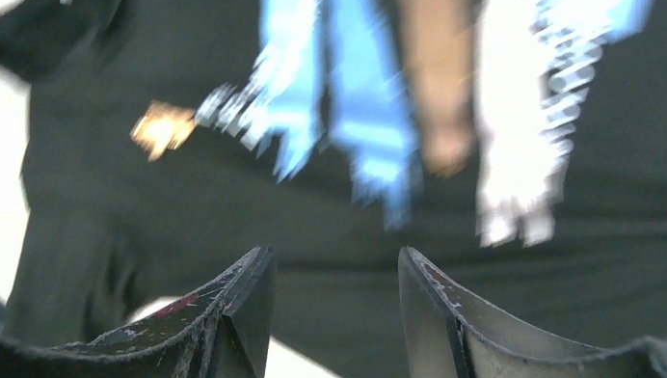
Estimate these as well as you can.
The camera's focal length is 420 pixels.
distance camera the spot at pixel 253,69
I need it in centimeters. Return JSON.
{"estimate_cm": 30.2}
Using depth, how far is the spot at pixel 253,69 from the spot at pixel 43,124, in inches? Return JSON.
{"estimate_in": 7.0}
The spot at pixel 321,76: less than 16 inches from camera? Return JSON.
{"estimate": true}
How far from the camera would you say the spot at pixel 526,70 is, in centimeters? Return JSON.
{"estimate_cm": 25.8}
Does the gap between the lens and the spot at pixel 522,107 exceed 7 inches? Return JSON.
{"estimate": true}
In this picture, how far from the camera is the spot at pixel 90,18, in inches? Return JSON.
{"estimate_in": 12.9}
